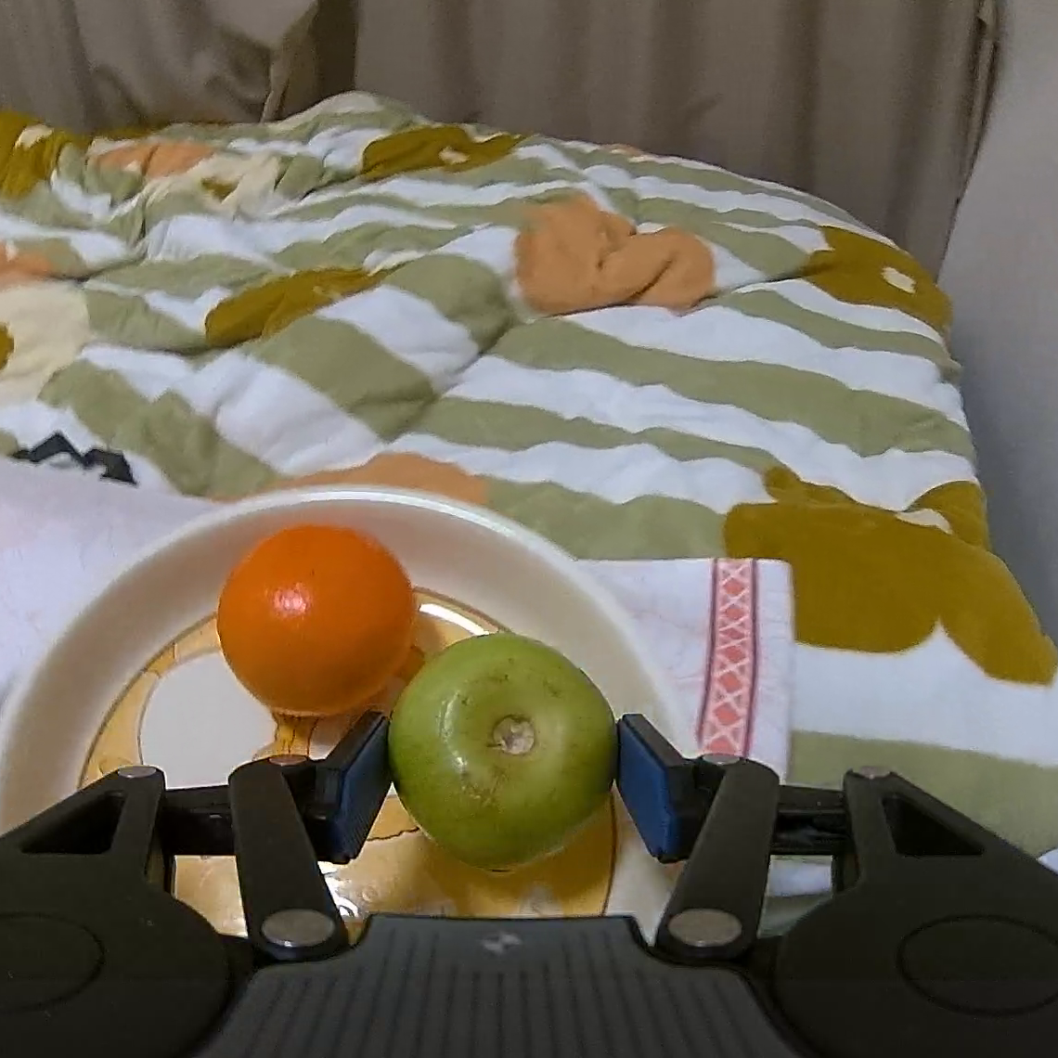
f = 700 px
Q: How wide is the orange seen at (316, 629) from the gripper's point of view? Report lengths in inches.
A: 2.3 inches
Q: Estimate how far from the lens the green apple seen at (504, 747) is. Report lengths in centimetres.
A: 12.3 centimetres
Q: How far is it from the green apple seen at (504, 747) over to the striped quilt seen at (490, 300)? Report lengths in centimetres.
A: 58.0 centimetres
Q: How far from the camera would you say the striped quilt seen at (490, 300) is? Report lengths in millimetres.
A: 629 millimetres
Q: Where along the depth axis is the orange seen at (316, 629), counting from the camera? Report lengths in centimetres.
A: 17.6 centimetres
